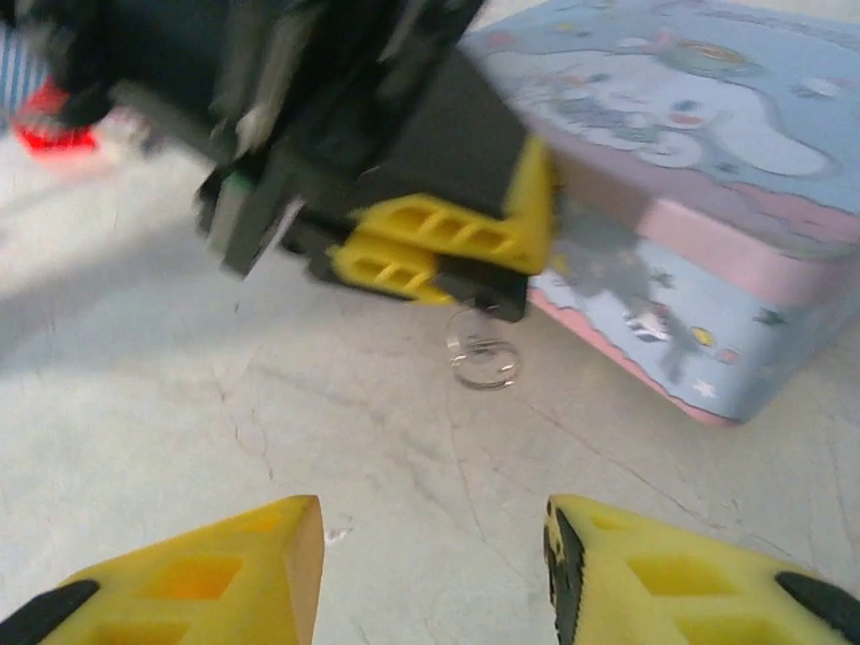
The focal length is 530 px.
To line the gripper up with the tin at pixel x=699, y=255, it should move 71 mm right and 27 mm up.
